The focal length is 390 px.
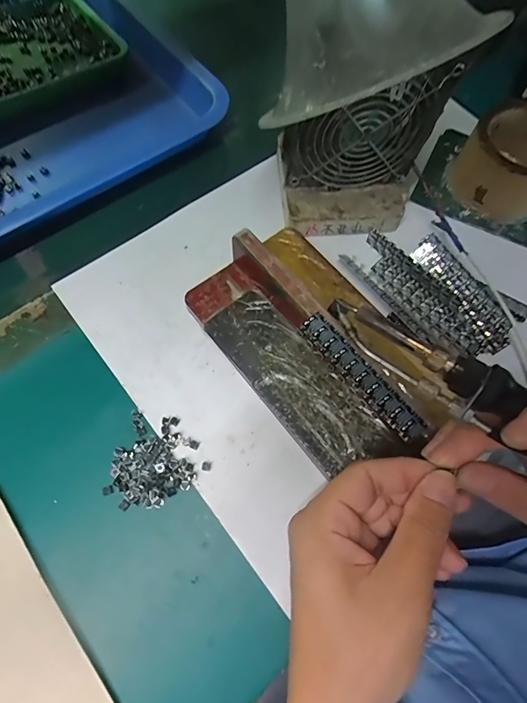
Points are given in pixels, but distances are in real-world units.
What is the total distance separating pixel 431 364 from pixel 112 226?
13.67 inches

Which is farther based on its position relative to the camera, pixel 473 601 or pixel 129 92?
pixel 129 92

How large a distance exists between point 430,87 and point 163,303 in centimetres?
26.8

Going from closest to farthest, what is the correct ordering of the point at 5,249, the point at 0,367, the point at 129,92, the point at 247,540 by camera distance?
the point at 247,540 → the point at 0,367 → the point at 5,249 → the point at 129,92

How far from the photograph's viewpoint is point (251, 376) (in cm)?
31.5

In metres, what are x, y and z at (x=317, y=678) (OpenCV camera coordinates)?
(0.023, 0.141, 0.168)

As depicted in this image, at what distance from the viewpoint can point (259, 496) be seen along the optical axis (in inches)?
11.53

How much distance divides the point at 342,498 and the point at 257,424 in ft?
0.412

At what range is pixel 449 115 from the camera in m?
0.488

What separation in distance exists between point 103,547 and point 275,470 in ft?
0.437

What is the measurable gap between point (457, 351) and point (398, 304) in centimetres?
6.4

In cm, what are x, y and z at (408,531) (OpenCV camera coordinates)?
(6.8, 8.4, 18.2)

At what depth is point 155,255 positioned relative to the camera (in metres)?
0.362

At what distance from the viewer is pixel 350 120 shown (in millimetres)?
304

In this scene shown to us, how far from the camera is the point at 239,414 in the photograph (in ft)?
1.034

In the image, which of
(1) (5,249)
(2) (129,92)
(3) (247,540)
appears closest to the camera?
(3) (247,540)

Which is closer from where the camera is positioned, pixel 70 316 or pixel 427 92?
pixel 427 92

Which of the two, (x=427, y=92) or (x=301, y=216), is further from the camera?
(x=301, y=216)

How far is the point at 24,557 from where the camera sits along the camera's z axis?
0.267 m

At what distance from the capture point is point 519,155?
41.5cm

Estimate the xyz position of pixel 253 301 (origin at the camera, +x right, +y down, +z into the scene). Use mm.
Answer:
(-9, -44, 340)

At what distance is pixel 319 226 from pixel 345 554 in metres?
0.287

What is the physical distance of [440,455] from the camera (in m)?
0.203
